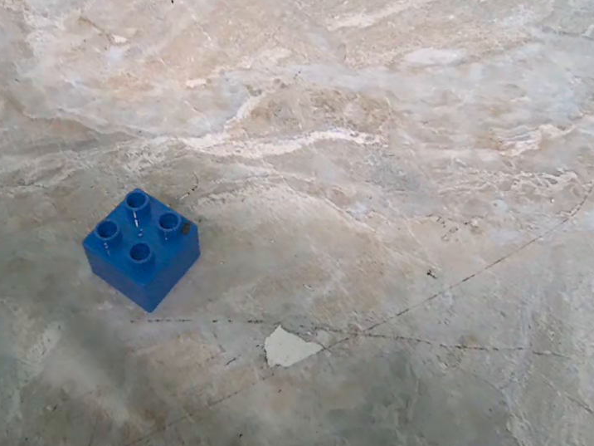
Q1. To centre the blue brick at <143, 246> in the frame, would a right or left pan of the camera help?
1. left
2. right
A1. 1.

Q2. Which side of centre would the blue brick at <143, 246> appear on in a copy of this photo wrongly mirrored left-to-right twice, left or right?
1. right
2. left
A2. 2.

